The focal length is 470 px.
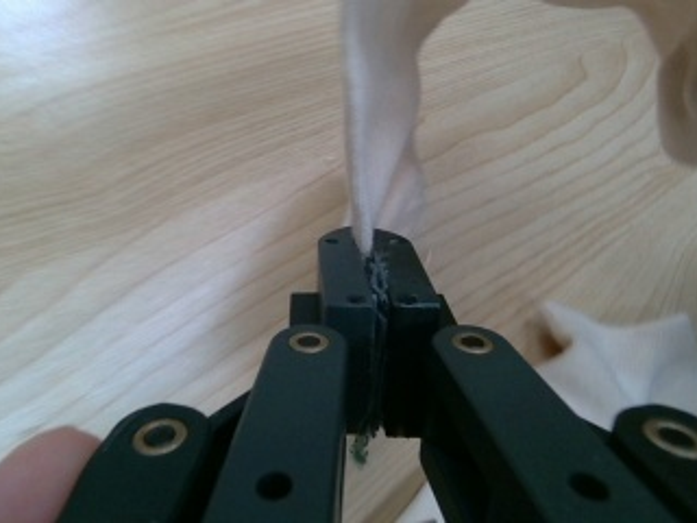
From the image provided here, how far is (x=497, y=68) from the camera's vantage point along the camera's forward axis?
23.3 cm

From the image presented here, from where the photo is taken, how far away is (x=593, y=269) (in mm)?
190

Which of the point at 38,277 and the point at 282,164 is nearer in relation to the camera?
the point at 38,277

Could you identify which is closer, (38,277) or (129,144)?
(38,277)

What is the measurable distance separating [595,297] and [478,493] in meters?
0.14

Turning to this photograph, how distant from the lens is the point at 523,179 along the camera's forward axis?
20.0 centimetres

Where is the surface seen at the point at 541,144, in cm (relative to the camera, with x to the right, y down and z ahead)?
(8.5, -5.2, 21.6)

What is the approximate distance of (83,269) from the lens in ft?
0.38

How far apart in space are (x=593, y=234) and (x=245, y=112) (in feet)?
0.48

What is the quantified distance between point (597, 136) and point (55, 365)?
247mm

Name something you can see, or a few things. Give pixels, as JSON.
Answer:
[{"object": "cloth", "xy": [380, 120]}]

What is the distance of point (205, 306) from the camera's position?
123 millimetres

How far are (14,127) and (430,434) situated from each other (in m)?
0.13

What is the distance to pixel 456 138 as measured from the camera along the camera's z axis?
0.20 metres

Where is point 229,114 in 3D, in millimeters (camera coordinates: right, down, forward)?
(-40, -50, 156)

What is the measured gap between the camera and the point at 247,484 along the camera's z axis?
0.05 metres

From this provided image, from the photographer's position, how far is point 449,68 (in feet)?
0.71

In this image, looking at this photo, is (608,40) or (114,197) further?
(608,40)
